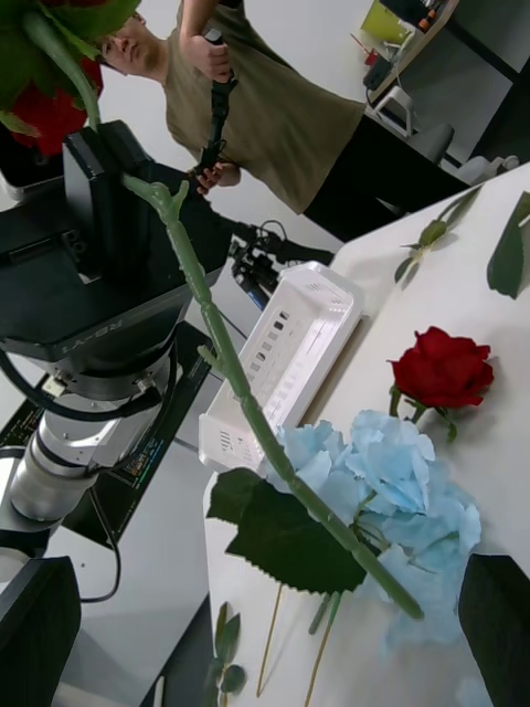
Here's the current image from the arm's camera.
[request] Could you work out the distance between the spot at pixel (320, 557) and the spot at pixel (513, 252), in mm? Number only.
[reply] 328
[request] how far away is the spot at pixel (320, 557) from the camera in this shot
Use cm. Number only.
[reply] 26.4
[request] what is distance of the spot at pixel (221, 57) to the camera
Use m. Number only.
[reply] 1.062
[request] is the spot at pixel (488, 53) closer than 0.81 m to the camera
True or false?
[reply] False
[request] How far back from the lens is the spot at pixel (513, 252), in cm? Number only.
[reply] 40.2
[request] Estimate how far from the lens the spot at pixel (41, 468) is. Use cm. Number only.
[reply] 40.8
